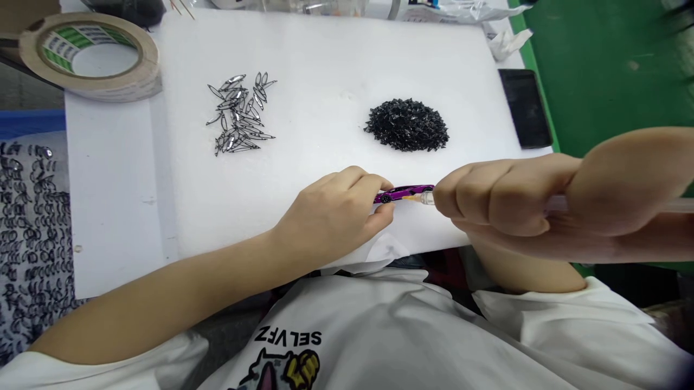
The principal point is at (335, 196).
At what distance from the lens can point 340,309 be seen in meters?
0.212

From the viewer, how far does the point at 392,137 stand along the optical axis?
0.196 meters

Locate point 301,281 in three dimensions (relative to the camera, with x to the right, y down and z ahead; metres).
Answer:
(-0.047, 0.158, 0.239)

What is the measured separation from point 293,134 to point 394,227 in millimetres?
174

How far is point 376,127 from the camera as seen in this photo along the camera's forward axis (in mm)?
197

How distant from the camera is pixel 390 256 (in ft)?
0.603

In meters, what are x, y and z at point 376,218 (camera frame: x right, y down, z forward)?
(0.034, 0.025, 0.142)

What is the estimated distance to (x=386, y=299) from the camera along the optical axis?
25.3 centimetres

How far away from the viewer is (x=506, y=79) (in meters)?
0.244

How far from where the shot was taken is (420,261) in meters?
0.363

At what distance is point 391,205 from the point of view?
0.507 feet

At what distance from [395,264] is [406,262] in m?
0.030

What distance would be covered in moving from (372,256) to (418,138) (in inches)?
7.21

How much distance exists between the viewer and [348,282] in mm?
237

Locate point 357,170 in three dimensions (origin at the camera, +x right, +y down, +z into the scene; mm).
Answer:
(19, -28, 143)
